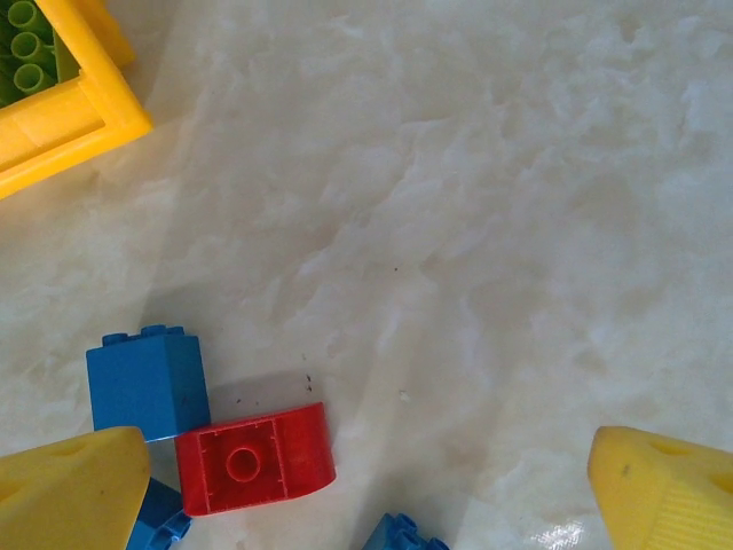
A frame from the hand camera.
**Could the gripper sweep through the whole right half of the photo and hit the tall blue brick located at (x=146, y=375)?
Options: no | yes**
no

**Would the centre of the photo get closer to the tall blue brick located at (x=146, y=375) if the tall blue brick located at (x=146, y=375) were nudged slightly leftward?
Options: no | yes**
no

